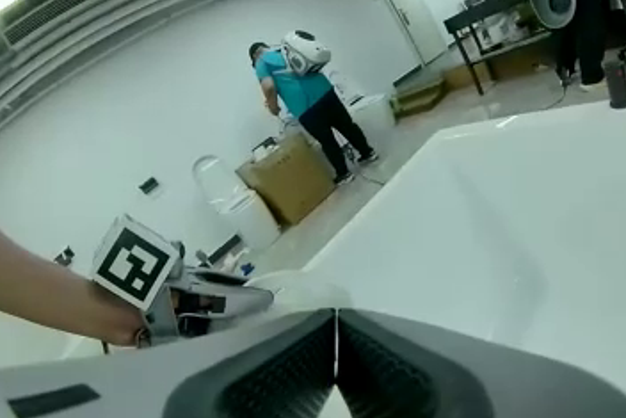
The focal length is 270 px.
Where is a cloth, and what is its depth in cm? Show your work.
Location: (299, 95)
Edges: (267, 51), (315, 102)
Size in pixels = √((315 − 267)² + (102 − 51)²) = 70 px
True size ≈ 58.7 cm
Depth = focal length × true size / size in pixels = 270 × 58.7 / 70 = 226.4 cm
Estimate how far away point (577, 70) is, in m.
1.71
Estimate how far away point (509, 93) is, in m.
2.16
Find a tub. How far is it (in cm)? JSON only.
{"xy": [461, 249], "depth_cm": 65.8}
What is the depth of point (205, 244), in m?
2.52
